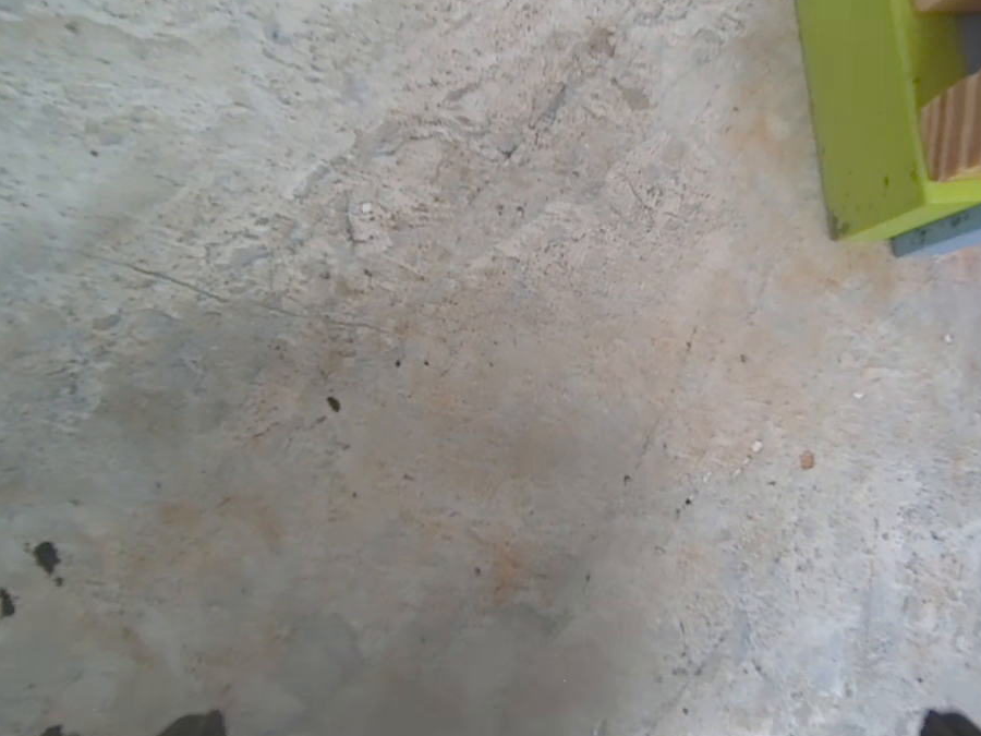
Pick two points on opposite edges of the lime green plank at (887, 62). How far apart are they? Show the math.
True size ~ 3.2 cm
Endpoints: (807, 76), (960, 51)
Size in the image = sqrt((960 - 807)**2 + (76 - 51)**2) = 155 px
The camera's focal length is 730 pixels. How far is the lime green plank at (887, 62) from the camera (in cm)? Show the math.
Depth = focal length * true size / size in the image = 730 * 3.2 / 155 = 15.1 cm
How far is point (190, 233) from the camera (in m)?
0.132
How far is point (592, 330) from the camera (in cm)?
15.0
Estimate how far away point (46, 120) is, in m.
0.128
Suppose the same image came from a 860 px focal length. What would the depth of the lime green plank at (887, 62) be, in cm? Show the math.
Depth = focal length * true size / size in the image = 860 * 3.2 / 155 = 17.8 cm
